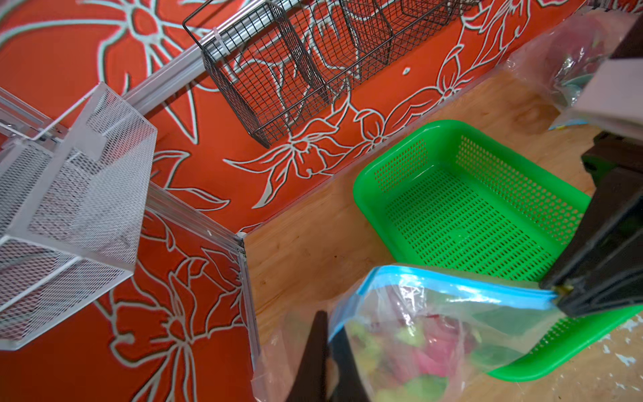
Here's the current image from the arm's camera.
[request] Is it the case that the spot at pixel x=231, y=266 lies farther from the camera than the spot at pixel x=229, y=381? True or false?
[reply] True.
[request] Is it the case that the spot at pixel x=497, y=260 lies farther from the camera than the spot at pixel x=560, y=387? True or false?
[reply] True.
[request] how far between the spot at pixel x=203, y=115 and the spot at pixel x=560, y=387
[reply] 67.1 cm.
[request] Quick one: depth of the spot at pixel x=203, y=115?
[reply] 41.9 cm.
[request] Could you tell me how far apart the spot at pixel x=216, y=305 and the spot at pixel x=231, y=266 really are?
[reply] 12.1 cm.
